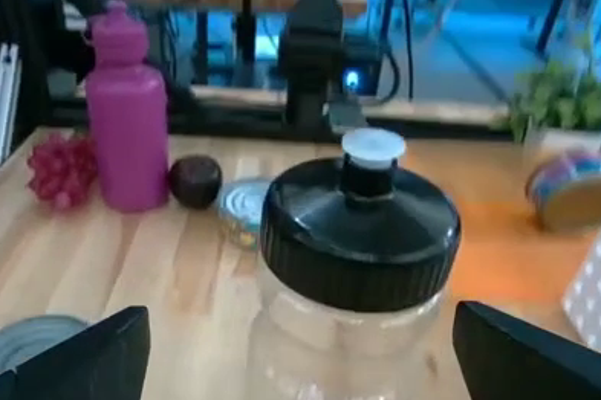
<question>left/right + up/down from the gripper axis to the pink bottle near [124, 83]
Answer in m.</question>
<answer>Left: 0.138 meters; up: 0.036 meters</answer>
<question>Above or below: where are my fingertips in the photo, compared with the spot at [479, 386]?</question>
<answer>Above</answer>
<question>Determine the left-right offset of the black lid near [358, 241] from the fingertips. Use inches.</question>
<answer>Right: 0.6 inches</answer>
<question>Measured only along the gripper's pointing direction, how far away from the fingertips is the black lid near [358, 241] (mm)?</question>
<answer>Roughly 42 millimeters</answer>
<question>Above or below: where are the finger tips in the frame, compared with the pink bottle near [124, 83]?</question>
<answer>Below</answer>
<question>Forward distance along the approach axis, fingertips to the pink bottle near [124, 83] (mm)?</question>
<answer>Roughly 369 millimeters</answer>
